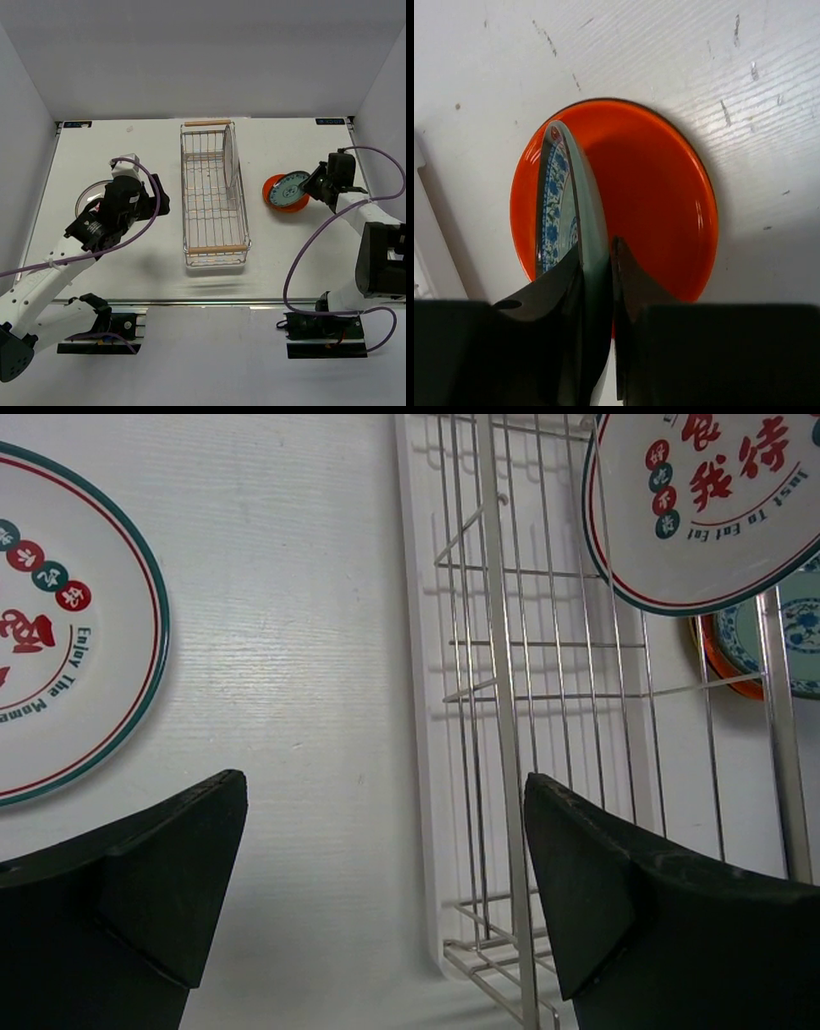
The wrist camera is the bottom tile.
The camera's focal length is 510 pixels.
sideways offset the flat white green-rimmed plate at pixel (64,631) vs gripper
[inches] 7.5 in to the left
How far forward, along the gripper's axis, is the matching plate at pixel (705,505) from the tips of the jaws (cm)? 21.6 cm
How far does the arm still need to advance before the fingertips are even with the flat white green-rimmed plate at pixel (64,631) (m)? 0.143 m
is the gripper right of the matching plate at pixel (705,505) No
